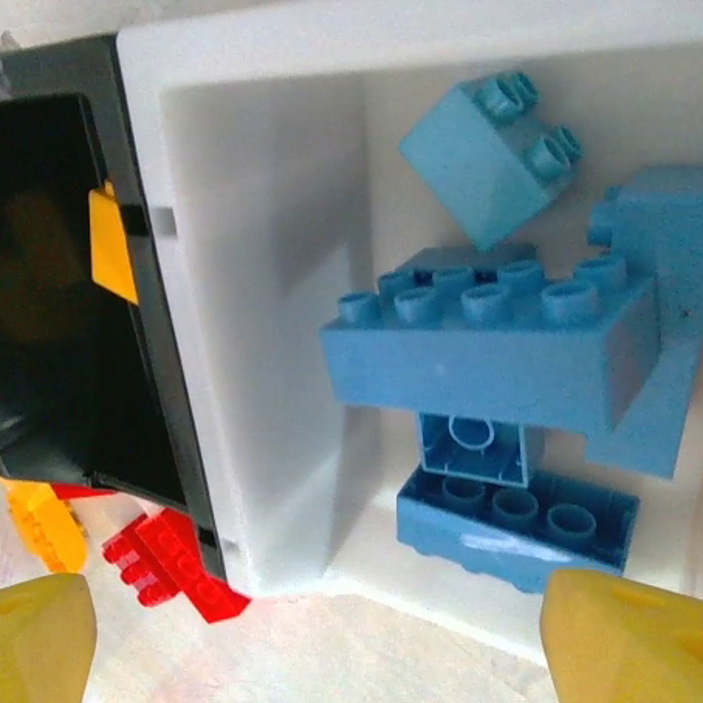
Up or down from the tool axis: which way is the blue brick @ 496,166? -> up
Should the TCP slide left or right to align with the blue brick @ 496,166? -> right
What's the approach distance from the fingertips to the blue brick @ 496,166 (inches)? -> 2.6
